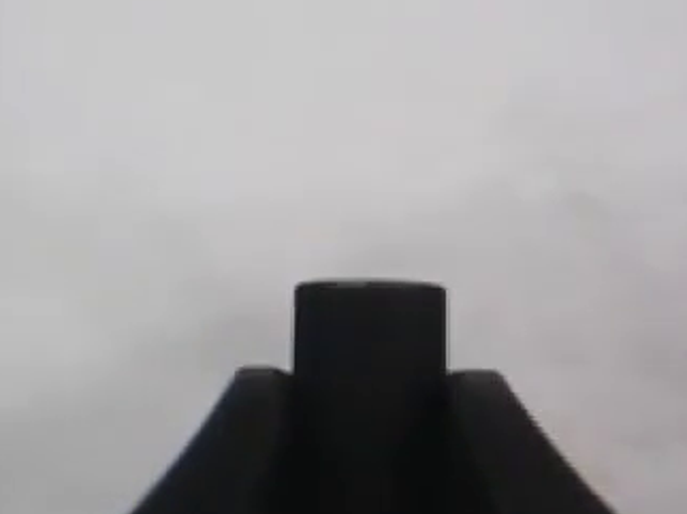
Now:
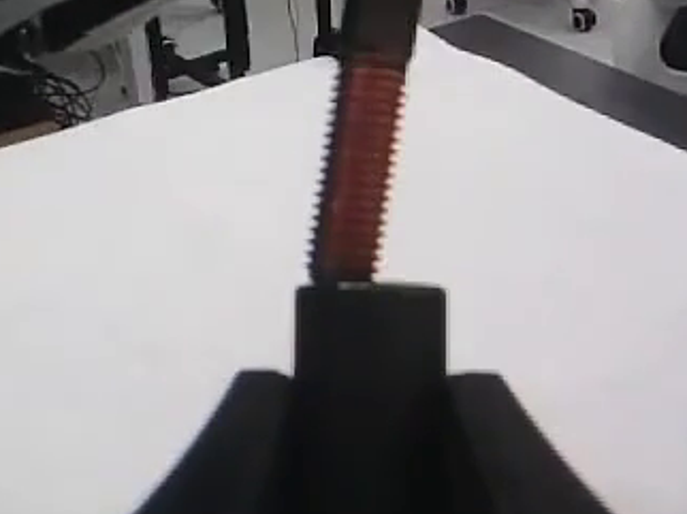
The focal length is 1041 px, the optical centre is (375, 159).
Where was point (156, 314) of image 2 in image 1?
[256, 11]
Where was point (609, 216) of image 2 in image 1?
out of view
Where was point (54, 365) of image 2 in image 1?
[159, 55]
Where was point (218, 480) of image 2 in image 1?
on the gripper
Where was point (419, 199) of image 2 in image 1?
out of view
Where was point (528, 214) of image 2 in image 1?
out of view
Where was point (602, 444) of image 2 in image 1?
out of view
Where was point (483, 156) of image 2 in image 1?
out of view
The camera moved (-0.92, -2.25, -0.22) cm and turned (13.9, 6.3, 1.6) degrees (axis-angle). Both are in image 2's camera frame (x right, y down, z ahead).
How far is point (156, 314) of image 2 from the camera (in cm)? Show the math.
In image 1: (256, 11)
Lens distortion: small
With the camera's turn undone = (256, 11) rotated by (-13.9, -6.3, -1.6) degrees = (138, 270)
Parallax in y = 270 - 314 = -44 px
Pixels from centre = 270 - 159 = 111 px
Depth = (focal length * move down - pixels from centre * move ahead) / parallax = (1041 * (-2.25) - 111 * (-0.22)) / (-44) = (-2342.25 - (-24.42)) / (-44) = -2317.83 / (-44) = 52.7 cm
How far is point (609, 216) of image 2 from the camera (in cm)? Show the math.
In image 1: out of view, so can't triangulate
Depth ≈ 60.2 cm
